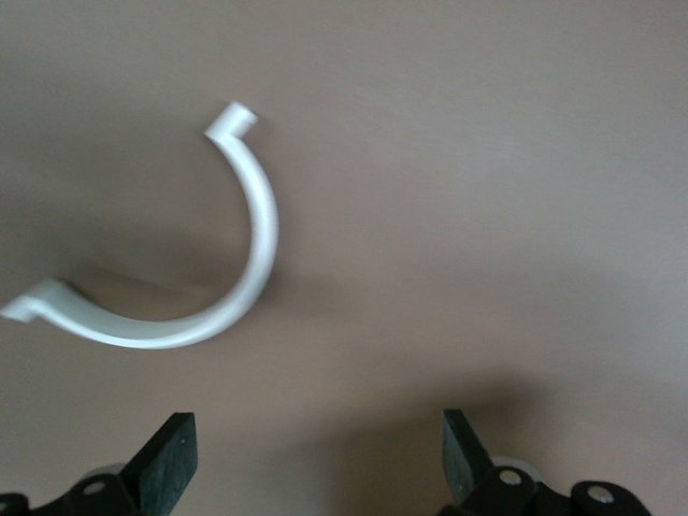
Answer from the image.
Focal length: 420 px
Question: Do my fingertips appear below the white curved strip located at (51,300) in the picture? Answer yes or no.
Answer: Yes.

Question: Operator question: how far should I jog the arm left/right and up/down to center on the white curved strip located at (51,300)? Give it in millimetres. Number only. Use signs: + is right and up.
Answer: -176, +30

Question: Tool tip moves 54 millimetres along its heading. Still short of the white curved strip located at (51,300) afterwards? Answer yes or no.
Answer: Yes.

